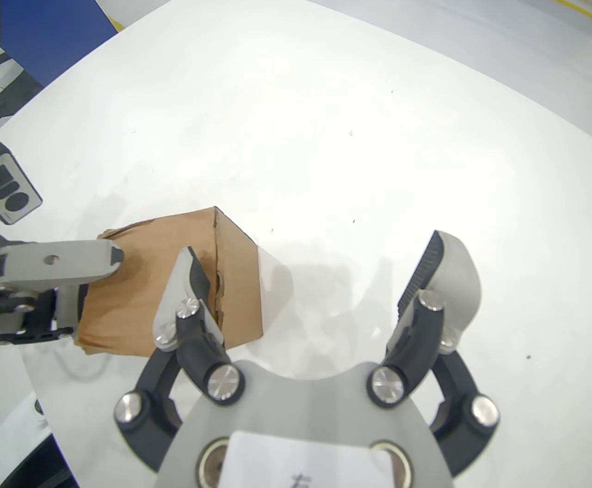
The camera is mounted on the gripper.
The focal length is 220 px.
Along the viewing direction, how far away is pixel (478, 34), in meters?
1.302 m.
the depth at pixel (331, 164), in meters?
0.236 m.
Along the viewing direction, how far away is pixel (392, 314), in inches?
7.1 in.
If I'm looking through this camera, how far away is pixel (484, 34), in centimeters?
129.9 cm.
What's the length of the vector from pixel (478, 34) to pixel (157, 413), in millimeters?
2149 mm.
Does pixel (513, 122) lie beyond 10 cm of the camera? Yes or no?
Yes.
